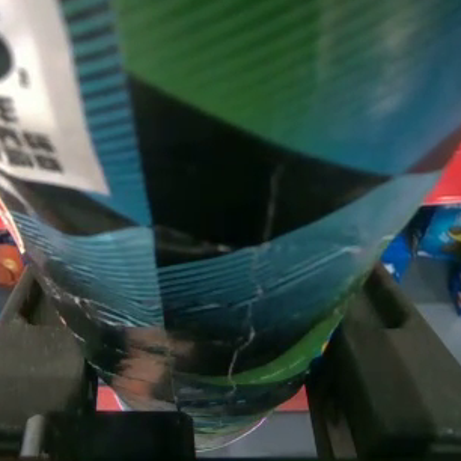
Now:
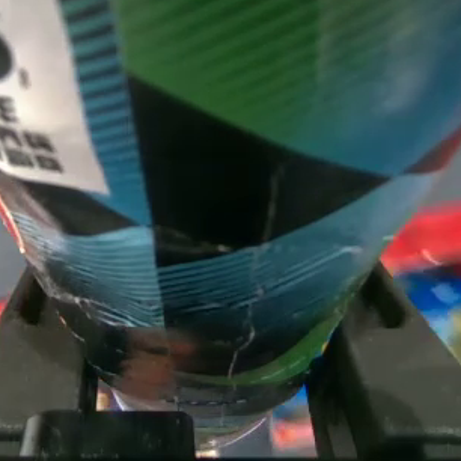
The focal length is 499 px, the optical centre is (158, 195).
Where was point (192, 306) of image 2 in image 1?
on the gripper
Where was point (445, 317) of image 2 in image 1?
out of view
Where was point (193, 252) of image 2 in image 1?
on the gripper
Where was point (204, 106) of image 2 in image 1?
on the gripper
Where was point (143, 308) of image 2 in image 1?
on the gripper
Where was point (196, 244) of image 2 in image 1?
on the gripper
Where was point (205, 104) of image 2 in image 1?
on the gripper
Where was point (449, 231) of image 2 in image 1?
out of view
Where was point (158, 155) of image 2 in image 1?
on the gripper
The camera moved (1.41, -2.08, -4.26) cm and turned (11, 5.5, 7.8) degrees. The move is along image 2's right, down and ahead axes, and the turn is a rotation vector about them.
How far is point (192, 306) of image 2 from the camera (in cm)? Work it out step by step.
Same point in image 1: it moves with the camera, so can't triangulate
Depth by eye ≈ 6.0 cm
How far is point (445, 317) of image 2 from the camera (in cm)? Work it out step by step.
Same point in image 1: out of view, so can't triangulate
Depth by eye ≈ 61.8 cm
